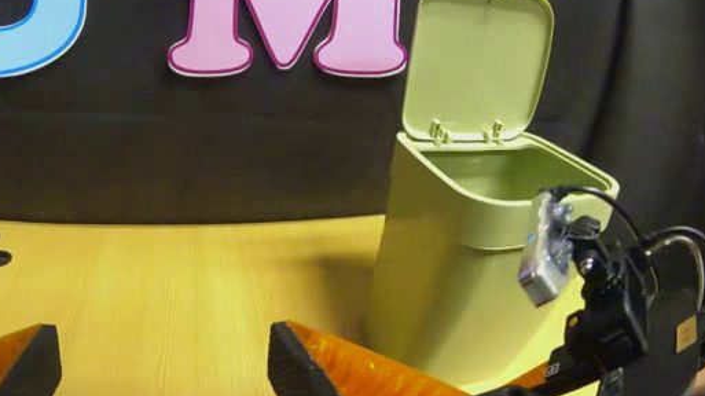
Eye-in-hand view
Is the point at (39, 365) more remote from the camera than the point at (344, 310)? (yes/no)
no

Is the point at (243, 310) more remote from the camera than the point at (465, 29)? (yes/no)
yes

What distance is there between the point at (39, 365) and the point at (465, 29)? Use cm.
49.4 cm

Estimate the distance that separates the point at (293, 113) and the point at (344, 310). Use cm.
32.1 cm

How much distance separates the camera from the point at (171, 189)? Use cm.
61.5 cm

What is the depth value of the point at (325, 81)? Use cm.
61.3 cm

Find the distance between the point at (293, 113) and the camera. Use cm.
62.2 cm

